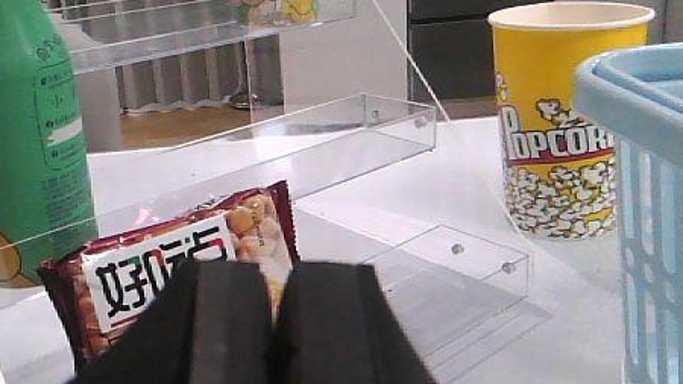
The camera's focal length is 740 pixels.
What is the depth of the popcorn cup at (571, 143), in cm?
62.0
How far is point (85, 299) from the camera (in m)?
0.347
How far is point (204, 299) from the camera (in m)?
0.102
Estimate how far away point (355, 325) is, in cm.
9.6
